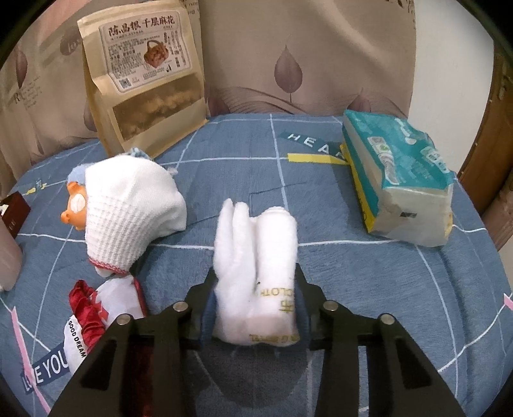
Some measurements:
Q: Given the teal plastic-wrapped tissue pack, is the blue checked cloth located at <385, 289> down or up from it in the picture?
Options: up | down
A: down
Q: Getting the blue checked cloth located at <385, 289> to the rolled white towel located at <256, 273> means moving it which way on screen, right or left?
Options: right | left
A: left
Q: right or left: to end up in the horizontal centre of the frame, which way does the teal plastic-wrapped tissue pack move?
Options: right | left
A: left
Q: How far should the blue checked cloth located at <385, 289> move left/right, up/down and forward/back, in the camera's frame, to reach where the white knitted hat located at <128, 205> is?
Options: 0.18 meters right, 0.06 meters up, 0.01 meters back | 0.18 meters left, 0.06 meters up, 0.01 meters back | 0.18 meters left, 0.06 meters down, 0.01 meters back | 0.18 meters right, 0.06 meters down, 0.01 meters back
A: 0.18 meters left, 0.06 meters up, 0.01 meters back
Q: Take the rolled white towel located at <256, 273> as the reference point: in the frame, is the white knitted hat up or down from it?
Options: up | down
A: up
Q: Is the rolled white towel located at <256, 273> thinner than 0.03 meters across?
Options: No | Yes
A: No
